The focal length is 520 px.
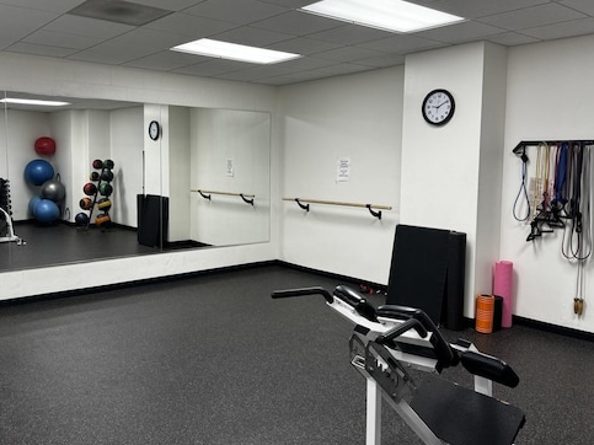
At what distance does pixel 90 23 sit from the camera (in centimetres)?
381

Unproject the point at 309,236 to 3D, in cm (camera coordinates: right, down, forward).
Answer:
(16, 18, 688)

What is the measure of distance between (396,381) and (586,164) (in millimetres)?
3156

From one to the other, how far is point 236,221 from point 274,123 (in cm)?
146

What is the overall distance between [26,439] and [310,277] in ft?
14.3

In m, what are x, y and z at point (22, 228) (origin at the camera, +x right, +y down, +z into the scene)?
(-3.06, 0.06, 5.57)

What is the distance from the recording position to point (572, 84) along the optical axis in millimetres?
4435

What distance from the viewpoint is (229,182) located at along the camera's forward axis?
7045 millimetres

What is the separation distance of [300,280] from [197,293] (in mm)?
1373

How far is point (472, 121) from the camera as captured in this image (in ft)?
15.3

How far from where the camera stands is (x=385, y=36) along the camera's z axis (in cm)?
431

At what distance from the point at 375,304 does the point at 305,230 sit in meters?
1.79

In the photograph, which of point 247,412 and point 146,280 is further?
point 146,280

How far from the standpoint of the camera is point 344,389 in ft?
11.2

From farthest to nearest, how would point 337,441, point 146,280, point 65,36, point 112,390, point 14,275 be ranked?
point 146,280, point 14,275, point 65,36, point 112,390, point 337,441

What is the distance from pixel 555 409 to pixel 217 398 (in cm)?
204

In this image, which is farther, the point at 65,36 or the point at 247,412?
the point at 65,36

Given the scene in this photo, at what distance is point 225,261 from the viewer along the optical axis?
6770 millimetres

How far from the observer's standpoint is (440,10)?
11.9 ft

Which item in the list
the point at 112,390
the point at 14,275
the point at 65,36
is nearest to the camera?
the point at 112,390

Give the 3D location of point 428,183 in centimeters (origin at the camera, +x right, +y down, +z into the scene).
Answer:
(125, -37, 503)

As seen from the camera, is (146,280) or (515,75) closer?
(515,75)

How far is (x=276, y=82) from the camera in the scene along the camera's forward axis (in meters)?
6.79
